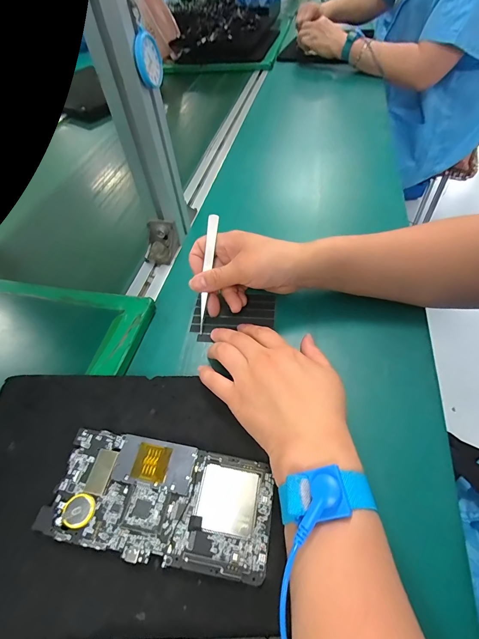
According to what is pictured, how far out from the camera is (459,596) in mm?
205

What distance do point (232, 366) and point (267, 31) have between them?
117.9cm

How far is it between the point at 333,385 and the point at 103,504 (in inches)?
7.42

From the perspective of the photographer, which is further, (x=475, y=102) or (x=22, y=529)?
(x=475, y=102)

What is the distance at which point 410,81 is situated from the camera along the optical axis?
79.1cm

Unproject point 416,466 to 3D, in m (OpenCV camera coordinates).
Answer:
(0.142, 0.118, 0.255)

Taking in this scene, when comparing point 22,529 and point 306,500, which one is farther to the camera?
point 22,529

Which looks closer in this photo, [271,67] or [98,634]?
[98,634]

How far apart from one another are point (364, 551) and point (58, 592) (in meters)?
0.187

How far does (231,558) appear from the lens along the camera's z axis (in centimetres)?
20.9

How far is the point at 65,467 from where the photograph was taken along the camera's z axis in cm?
23.7

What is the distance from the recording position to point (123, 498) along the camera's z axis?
22.7cm

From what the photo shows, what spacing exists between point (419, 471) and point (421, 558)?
0.189ft

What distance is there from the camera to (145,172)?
363mm

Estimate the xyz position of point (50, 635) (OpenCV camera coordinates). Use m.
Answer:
(-0.111, 0.185, 0.186)

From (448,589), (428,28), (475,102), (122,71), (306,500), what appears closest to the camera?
(306,500)

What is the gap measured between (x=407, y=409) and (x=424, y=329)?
9.0 centimetres

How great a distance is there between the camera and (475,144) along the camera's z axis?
0.933 meters

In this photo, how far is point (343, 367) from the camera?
1.065 ft

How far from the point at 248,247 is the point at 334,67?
841 mm

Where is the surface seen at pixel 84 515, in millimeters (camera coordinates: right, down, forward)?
(-106, 134, 218)

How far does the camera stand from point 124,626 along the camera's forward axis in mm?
191

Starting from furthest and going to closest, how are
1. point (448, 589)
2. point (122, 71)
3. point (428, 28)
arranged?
point (428, 28)
point (122, 71)
point (448, 589)
